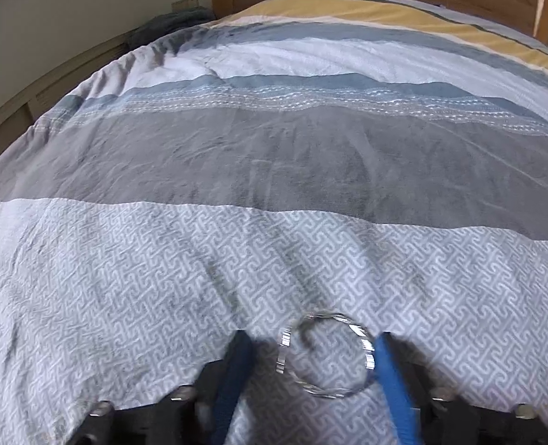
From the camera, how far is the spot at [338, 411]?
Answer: 8.5 centimeters
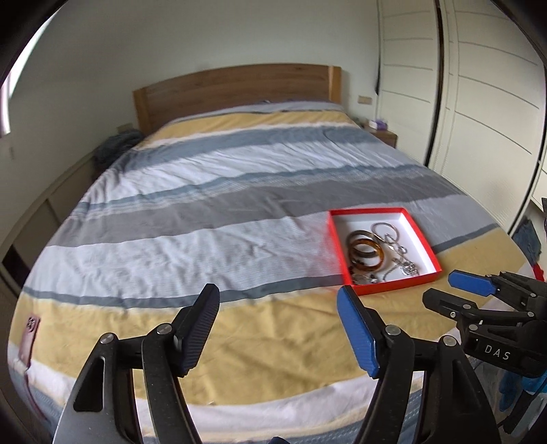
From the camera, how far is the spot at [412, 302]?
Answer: 31.2 centimeters
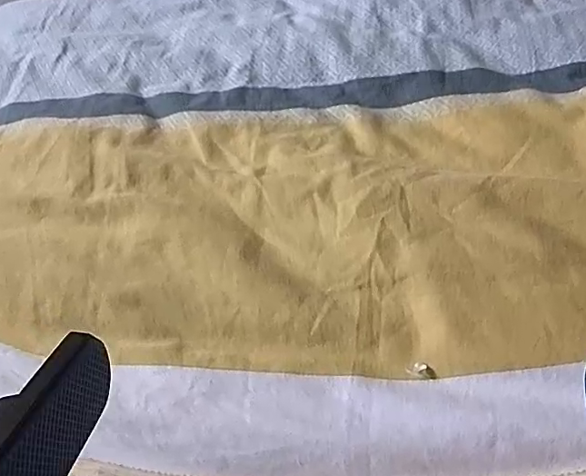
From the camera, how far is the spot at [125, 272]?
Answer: 29.3 centimeters
